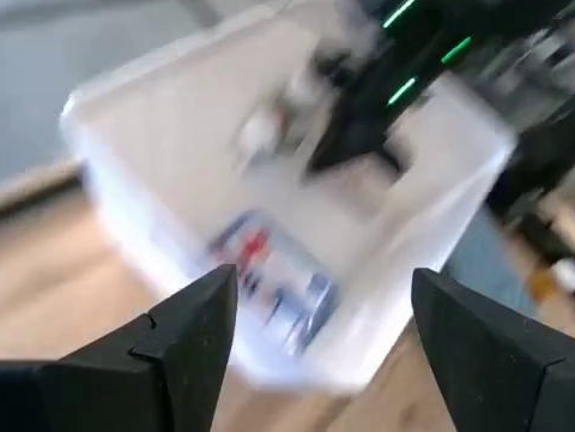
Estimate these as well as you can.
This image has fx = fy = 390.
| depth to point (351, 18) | 47.6 cm |
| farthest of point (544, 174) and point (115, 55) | Point (115, 55) |
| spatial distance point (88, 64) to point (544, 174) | 165.0 cm |
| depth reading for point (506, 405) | 6.9 cm |
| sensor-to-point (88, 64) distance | 158.0 cm |
